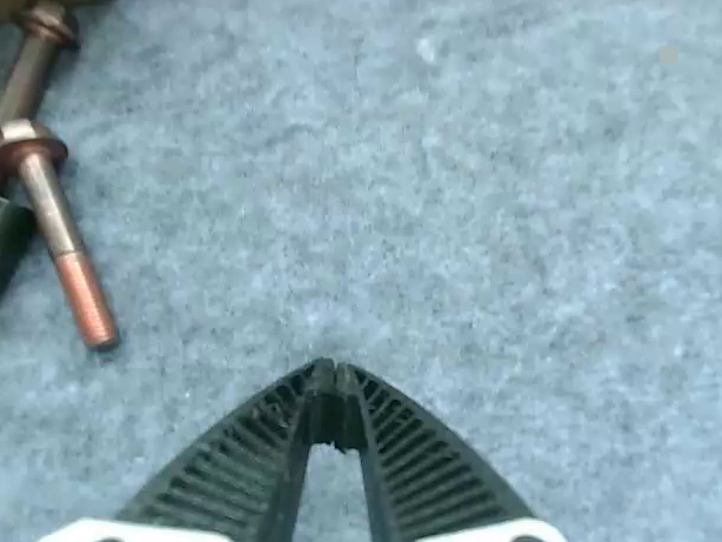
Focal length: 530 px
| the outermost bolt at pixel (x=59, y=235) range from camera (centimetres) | 15.9 |
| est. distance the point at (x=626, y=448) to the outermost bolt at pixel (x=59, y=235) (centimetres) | 16.6 |
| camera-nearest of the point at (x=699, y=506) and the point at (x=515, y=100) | point at (x=699, y=506) |
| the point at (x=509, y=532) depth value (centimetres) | 7.4 |
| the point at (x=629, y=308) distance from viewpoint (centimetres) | 13.8 |
